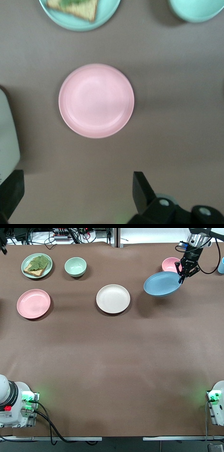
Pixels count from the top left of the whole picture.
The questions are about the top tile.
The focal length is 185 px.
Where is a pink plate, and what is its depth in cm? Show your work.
Location: (96, 100)
Endpoints: (58, 101), (134, 101)
Size in the image = 134 - 58 = 76 px
True size ≈ 20.2 cm
Distance from the camera = focal length · true size / size in the image = 185 · 20.2 / 76 = 49.2 cm
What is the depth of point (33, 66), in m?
0.477
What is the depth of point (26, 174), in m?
0.572
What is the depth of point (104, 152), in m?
0.552
